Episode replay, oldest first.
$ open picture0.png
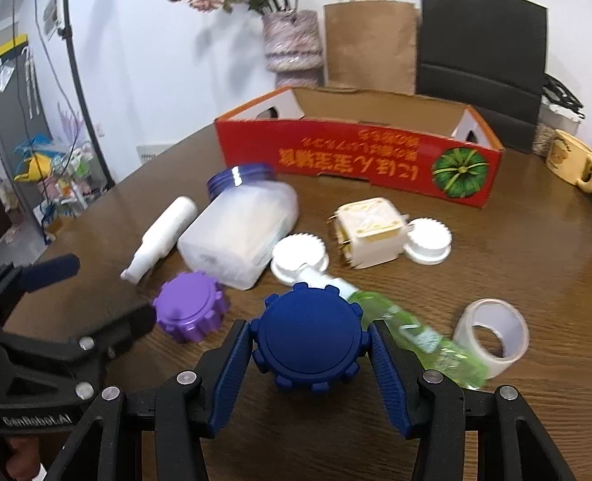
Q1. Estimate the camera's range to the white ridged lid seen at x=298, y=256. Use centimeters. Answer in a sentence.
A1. I'd say 19.0 cm.

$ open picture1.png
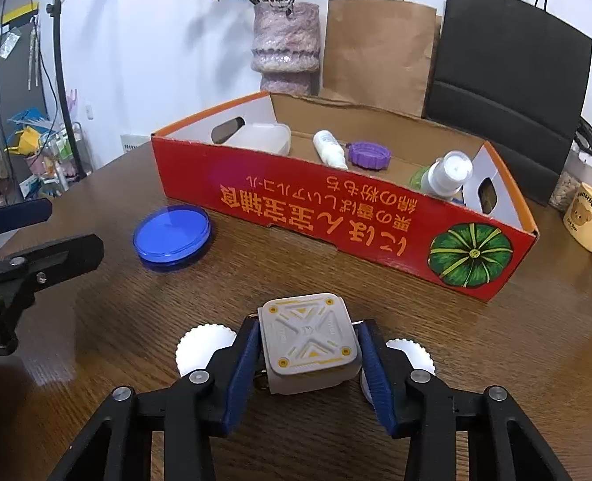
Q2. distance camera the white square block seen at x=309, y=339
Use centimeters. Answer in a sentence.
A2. The white square block seen at x=309, y=339 sits about 11.0 cm away.

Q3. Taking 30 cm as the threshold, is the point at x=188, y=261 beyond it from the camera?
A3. no

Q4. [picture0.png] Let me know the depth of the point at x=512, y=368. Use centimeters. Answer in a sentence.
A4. The camera is 11.6 cm from the point at x=512, y=368.

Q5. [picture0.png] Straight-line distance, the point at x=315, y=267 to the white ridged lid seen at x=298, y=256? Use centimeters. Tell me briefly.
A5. Straight line: 1.4 cm.

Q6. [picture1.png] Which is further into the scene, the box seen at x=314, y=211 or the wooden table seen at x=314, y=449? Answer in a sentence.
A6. The box sits farther back.

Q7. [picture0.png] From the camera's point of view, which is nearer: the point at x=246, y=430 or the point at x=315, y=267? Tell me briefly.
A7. The point at x=246, y=430, by the look of it.

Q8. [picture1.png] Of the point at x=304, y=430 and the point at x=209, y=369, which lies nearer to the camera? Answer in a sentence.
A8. The point at x=209, y=369 is nearer the lens.

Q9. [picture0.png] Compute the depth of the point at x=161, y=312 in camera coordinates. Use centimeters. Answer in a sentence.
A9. I'd say 16.2 cm.

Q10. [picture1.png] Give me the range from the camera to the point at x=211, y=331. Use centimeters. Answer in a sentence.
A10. The camera is 13.3 cm from the point at x=211, y=331.

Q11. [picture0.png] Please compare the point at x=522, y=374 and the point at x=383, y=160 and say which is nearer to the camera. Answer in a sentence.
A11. The point at x=522, y=374 is nearer the lens.

